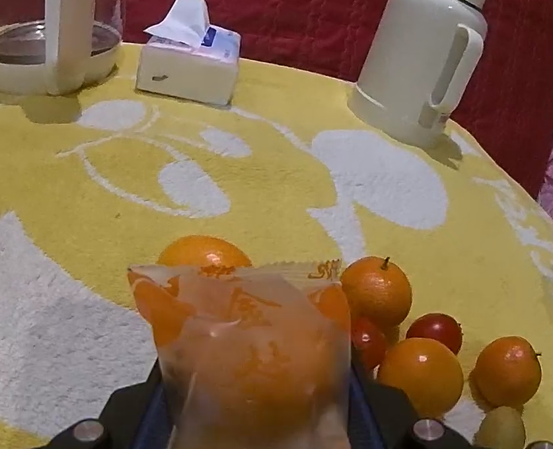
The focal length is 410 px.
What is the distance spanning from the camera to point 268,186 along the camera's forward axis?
0.288 metres

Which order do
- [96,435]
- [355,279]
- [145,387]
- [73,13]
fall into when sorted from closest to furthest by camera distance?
[96,435] < [145,387] < [355,279] < [73,13]

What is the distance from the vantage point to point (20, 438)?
11.2 cm

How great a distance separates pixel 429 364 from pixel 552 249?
311mm

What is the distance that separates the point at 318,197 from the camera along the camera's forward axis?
29.8cm

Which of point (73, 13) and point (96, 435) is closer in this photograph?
point (96, 435)

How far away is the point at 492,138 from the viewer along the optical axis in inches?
42.04

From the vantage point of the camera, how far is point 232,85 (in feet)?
1.222

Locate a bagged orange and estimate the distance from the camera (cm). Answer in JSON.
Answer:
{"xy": [253, 381], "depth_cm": 9.2}

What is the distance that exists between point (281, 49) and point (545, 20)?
34.73 inches

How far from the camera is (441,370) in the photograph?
6.17 inches

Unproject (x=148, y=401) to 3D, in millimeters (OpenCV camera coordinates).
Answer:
(-30, 41, 85)

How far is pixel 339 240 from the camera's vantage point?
0.265 metres

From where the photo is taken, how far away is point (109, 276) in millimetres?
188

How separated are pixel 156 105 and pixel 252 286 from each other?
290 mm

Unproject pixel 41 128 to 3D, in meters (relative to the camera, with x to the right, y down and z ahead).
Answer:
(-0.177, -0.076, 0.266)

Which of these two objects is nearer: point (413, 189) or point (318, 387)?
point (318, 387)

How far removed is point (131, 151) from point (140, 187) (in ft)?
0.136
